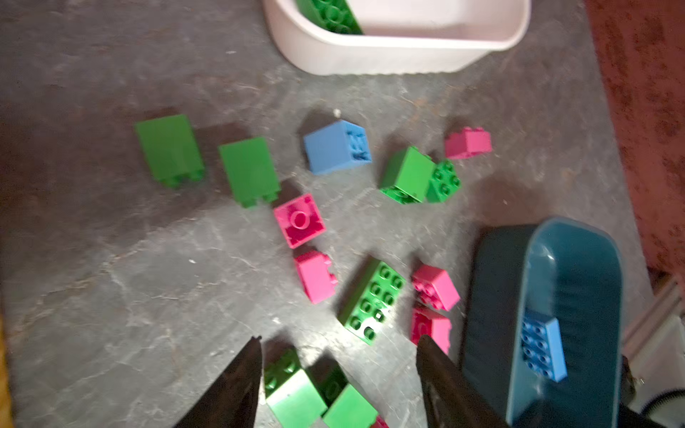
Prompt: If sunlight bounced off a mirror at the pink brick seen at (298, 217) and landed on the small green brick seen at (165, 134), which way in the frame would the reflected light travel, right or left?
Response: Left.

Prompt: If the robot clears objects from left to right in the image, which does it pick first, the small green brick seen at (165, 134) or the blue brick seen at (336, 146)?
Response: The small green brick.

